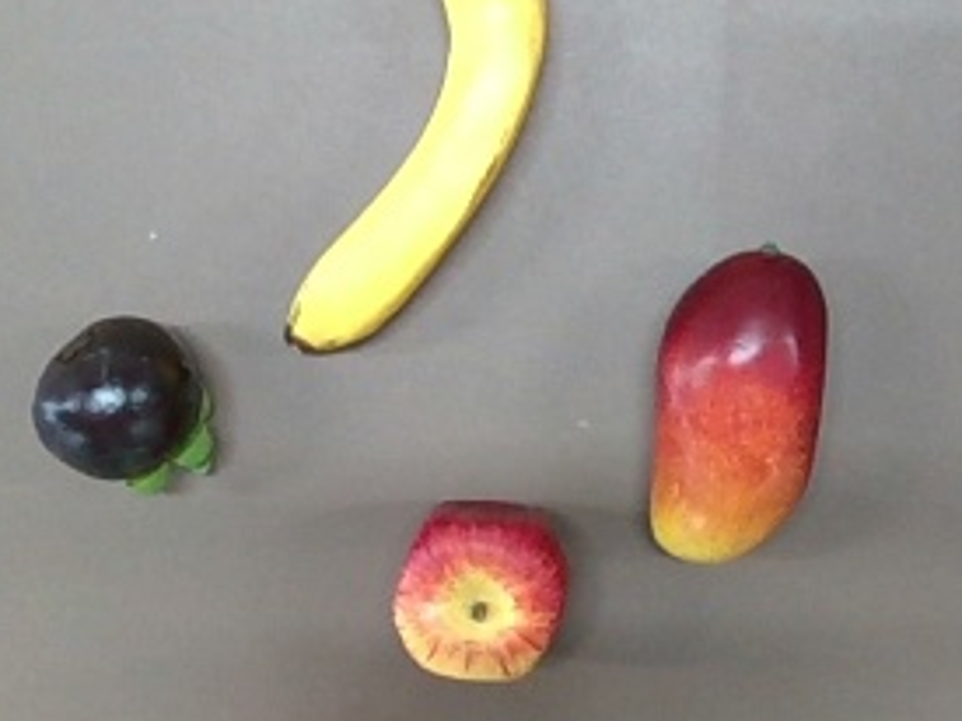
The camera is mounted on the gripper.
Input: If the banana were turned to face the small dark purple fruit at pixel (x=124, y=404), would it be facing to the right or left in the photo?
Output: left
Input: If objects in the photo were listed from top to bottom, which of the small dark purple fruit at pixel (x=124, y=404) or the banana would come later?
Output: the small dark purple fruit
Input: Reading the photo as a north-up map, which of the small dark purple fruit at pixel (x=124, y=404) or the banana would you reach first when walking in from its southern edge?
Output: the small dark purple fruit
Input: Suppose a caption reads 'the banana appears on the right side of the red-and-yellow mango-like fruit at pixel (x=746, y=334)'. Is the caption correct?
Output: no
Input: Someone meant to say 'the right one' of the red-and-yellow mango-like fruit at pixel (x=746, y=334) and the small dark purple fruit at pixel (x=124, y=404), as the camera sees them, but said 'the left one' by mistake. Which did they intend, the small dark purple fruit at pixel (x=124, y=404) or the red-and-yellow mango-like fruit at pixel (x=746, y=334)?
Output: the red-and-yellow mango-like fruit
